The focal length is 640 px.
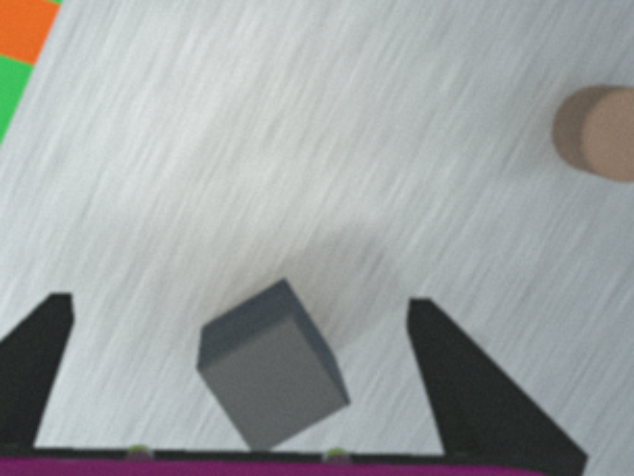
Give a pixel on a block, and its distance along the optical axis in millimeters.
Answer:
(270, 368), 195 millimeters

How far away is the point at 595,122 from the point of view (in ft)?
0.658

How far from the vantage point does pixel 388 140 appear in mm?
216

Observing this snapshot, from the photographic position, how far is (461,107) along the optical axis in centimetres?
21.6

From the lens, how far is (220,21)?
0.650ft

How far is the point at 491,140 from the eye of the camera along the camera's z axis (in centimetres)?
22.0

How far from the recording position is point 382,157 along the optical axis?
21.7cm

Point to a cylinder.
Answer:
[616,132]

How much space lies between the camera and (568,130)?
21.0cm
